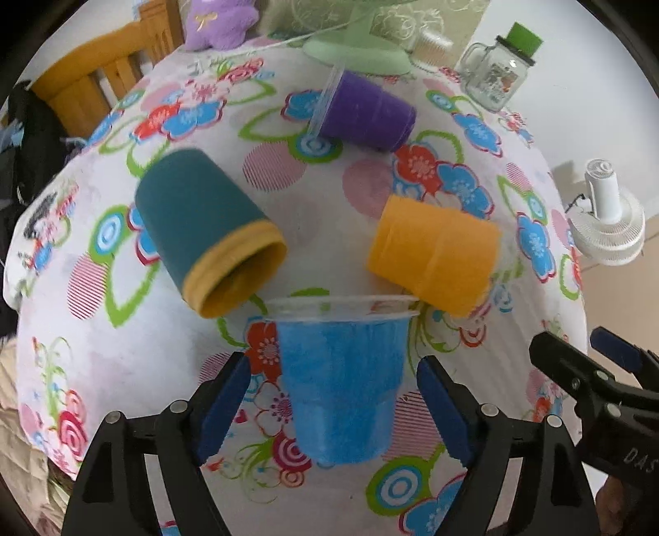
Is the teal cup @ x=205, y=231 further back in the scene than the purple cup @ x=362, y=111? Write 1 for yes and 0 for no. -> 0
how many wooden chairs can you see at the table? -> just one
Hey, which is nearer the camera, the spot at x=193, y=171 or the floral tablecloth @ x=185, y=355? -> spot at x=193, y=171
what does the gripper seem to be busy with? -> handling cups on the table
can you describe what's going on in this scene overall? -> a round table with a colorful floral cloth has several cups lying on it, seen from above a black gripper with blue pads. there's a wooden chair at the upper left, a white fan off to the right, and a glass jar with a green lid near the table's far edge.
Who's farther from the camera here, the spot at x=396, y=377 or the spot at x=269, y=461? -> spot at x=269, y=461
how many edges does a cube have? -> twelve edges
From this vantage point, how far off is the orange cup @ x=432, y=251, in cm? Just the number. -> 12.8
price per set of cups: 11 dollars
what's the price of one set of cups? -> 11 dollars
